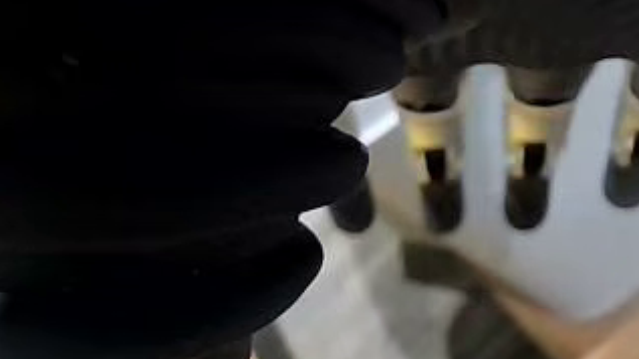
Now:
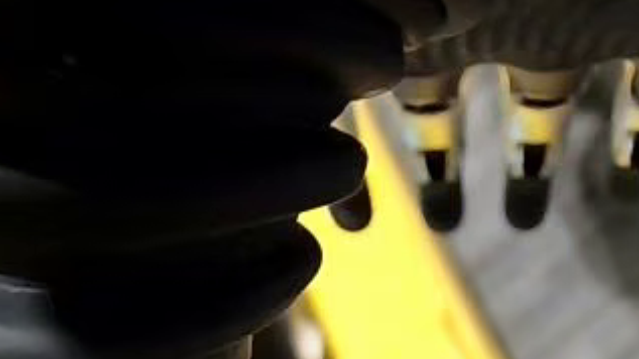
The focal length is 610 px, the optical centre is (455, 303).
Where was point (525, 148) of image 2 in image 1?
on the gripper
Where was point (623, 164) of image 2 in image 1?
on the gripper
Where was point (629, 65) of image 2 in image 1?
on the gripper
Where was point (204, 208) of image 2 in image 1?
on the gripper
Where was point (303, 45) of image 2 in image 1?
on the gripper
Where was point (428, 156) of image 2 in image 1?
on the gripper
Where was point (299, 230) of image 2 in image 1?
on the gripper
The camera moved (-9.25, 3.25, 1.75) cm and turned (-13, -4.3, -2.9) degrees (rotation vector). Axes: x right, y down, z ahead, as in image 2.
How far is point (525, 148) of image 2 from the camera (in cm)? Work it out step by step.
In image 1: it moves with the camera, so can't triangulate
Depth by eye ~ 14.5 cm
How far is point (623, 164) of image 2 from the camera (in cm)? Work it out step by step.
In image 1: it moves with the camera, so can't triangulate
Depth by eye ~ 14.8 cm
